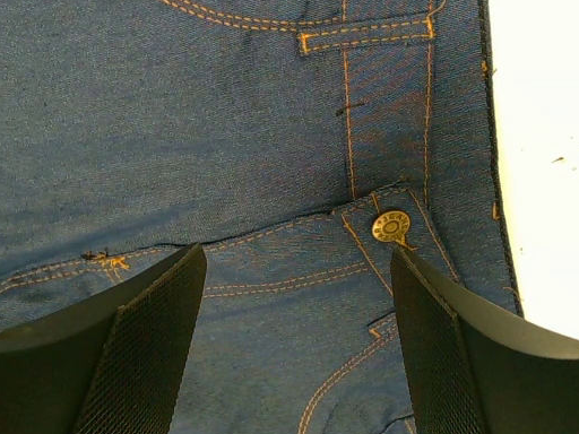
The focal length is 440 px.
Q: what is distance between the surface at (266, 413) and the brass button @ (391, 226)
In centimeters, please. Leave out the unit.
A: 16.9
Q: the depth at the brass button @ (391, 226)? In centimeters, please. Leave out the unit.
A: 22.8
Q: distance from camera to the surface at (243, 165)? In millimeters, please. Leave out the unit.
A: 227
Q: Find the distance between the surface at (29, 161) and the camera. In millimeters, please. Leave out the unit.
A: 239
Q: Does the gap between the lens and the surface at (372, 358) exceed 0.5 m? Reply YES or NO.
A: NO.
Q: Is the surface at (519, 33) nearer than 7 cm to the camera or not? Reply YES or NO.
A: NO.
